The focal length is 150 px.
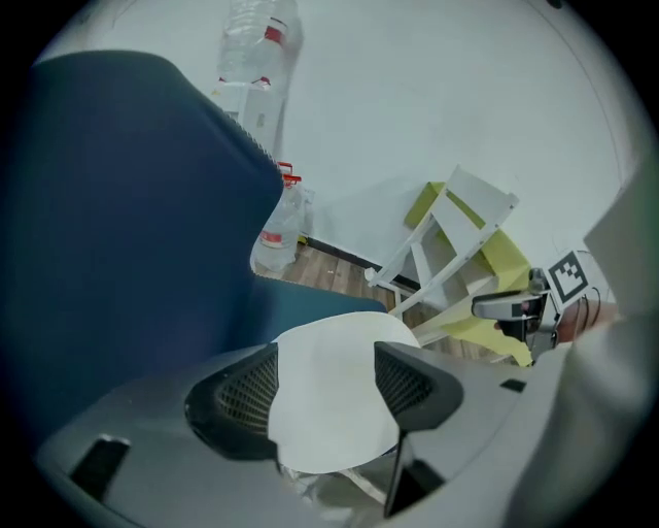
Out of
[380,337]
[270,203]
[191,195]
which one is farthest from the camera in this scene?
[380,337]

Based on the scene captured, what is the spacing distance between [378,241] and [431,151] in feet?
2.043

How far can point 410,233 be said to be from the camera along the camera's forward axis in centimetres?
92.0

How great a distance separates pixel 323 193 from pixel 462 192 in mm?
698

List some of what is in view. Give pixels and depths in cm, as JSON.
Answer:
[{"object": "cushion", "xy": [331, 381], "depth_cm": 26.9}]

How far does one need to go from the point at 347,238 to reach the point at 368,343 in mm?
813

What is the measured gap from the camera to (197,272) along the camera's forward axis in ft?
0.520

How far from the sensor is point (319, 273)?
40.94 inches

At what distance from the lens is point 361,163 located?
712 millimetres

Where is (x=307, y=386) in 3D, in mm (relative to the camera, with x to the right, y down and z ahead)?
(-42, 230, 250)

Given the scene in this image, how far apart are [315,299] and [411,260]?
2.811 feet

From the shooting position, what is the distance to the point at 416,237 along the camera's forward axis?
0.765 metres

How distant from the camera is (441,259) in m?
0.781

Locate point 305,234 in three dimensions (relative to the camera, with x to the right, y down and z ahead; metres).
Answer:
(-0.176, -0.223, 1.108)

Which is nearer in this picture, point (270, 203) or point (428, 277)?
point (270, 203)

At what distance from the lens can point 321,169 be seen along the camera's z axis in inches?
30.47

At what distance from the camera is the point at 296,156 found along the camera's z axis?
74.3 centimetres

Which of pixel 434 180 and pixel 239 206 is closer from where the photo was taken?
pixel 239 206
